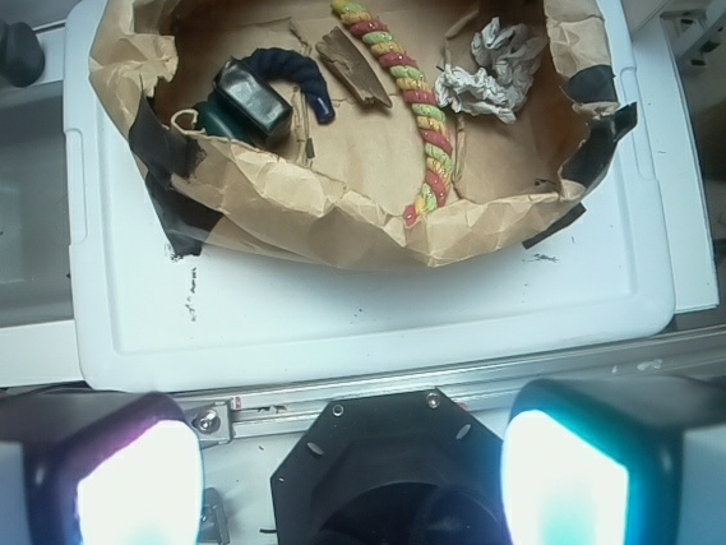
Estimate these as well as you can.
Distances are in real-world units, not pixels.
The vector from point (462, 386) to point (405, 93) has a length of 20.7 cm.
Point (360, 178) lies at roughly 28.7 cm from the camera.
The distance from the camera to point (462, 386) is 29.7 cm.
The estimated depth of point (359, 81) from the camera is 28.5 cm.
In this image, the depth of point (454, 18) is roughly 29.7 cm.
